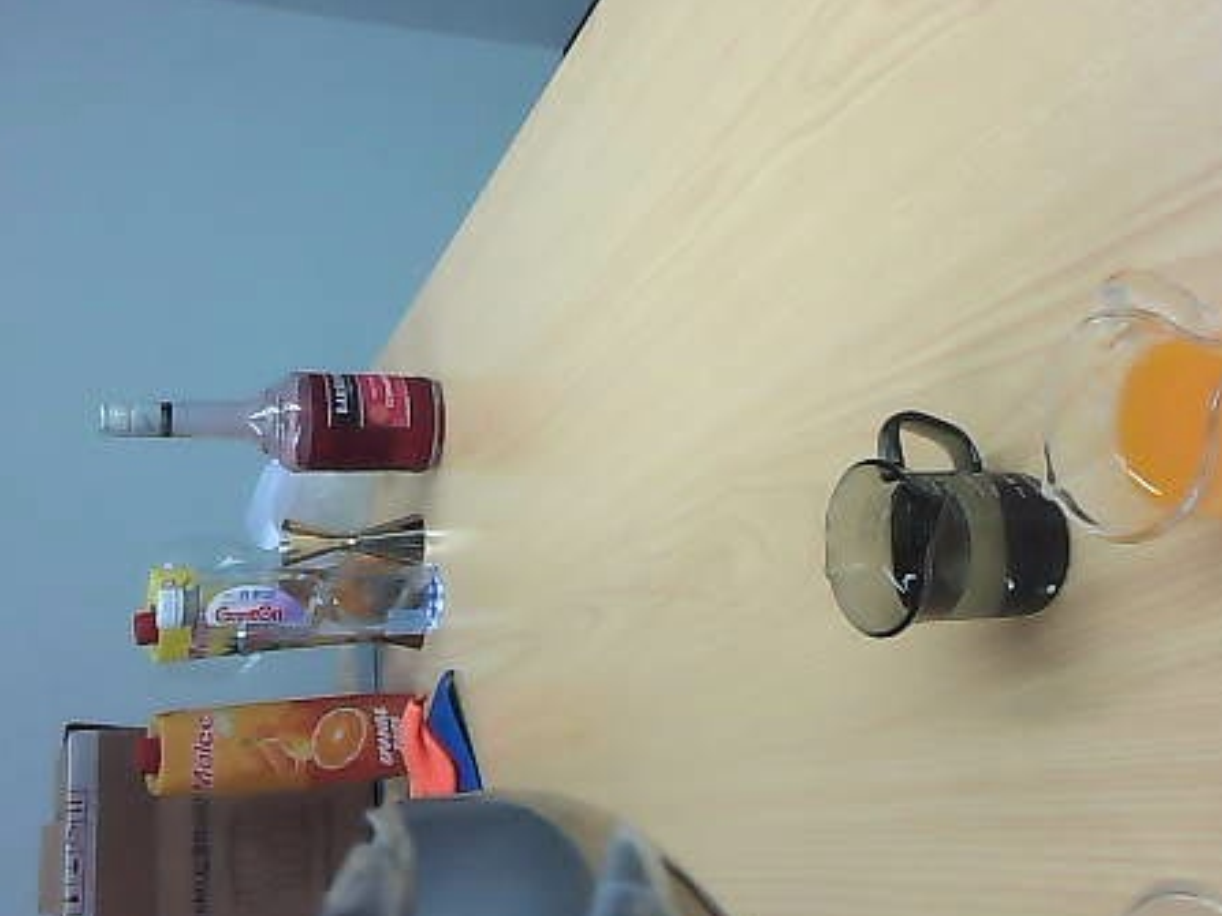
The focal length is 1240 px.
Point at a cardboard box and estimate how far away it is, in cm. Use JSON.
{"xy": [88, 906], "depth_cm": 117.3}
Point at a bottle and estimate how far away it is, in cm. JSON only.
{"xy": [321, 422], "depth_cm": 110.4}
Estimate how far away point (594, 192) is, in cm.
81.6
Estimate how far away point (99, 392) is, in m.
2.267
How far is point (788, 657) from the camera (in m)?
0.581
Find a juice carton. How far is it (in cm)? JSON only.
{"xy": [269, 747], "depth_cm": 115.0}
